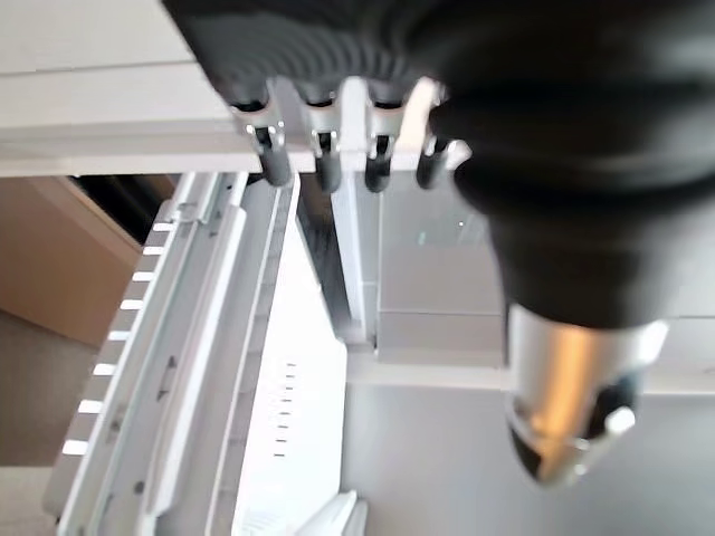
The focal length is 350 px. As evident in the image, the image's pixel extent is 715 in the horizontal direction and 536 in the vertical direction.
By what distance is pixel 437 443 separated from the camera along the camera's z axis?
2.715 ft

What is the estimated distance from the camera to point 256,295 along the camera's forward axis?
1.015ft

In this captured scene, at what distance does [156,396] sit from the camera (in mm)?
270

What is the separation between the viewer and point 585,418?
73 millimetres

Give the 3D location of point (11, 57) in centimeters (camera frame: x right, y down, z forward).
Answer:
(-23.3, -15.3, 22.6)

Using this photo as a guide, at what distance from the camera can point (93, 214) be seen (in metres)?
0.498

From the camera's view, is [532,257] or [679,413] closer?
[532,257]

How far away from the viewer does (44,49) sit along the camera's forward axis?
22.1cm

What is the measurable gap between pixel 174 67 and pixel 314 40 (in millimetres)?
217

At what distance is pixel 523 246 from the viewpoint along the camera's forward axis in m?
0.062

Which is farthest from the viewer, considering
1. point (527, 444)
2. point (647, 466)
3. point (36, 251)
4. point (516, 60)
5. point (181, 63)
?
point (647, 466)

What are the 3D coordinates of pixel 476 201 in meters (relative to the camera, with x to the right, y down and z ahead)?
(0.021, -0.016, 0.065)

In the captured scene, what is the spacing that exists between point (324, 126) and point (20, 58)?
24.3cm

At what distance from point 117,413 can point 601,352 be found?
317mm

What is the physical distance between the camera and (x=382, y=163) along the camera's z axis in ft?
0.556

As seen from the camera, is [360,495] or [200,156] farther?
[360,495]

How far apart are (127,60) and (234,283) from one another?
6.86 inches

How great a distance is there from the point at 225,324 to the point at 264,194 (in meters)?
0.161

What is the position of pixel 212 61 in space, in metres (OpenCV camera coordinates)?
(-0.034, -0.051, 0.080)

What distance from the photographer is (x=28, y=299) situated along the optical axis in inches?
28.74

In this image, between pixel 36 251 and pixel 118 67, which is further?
pixel 36 251

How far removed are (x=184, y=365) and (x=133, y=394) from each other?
4.7cm

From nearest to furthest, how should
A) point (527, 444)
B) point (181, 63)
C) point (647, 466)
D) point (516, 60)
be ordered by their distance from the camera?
point (516, 60), point (527, 444), point (181, 63), point (647, 466)
